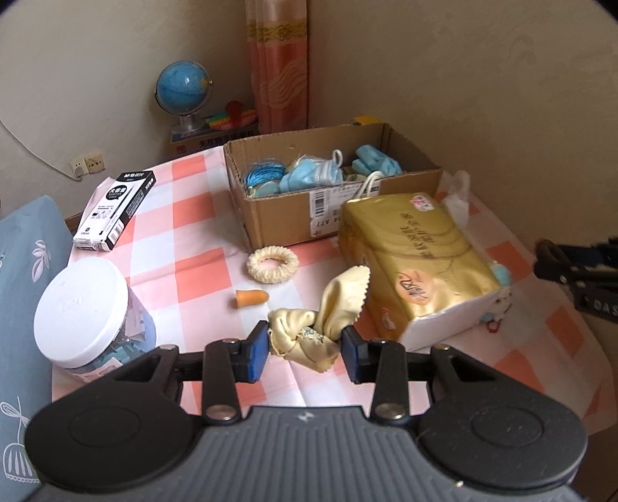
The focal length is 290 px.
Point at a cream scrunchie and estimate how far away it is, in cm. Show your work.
Location: (280, 274)
Endpoints: (247, 264), (298, 264)
Span in the image = 298 - 247 = 51 px
Real span ≈ 4.9 cm
Depth = focal length × real span / span in the image = 290 × 4.9 / 51 = 27.9 cm
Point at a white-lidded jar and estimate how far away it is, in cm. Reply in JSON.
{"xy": [93, 324], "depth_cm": 16.0}
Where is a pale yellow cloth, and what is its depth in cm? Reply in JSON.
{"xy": [314, 349], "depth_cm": 13.9}
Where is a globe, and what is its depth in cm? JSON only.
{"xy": [183, 89], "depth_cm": 81.5}
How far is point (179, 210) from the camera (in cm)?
34.8
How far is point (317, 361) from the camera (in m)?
0.14
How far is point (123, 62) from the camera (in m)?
0.76
